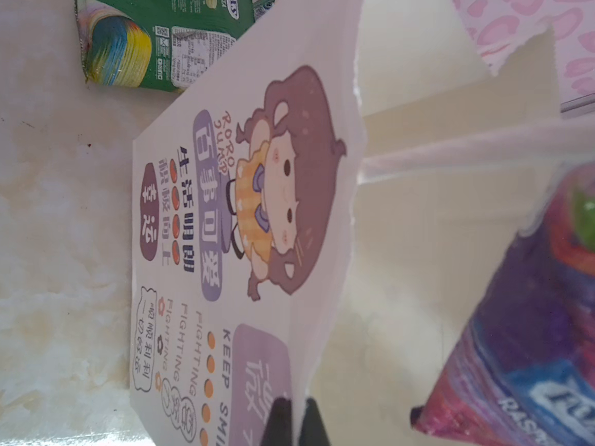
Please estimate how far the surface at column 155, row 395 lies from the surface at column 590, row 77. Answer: 94.8 centimeters.
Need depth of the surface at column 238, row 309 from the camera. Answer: 12.5 centimeters.
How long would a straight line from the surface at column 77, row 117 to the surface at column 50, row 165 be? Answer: 4.6 centimeters.
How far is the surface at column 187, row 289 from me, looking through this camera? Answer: 17.3 centimeters.
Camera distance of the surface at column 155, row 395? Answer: 20.5 centimeters.
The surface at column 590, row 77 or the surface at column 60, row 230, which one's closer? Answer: The surface at column 60, row 230.
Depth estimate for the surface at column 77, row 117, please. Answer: 29.6 centimeters.
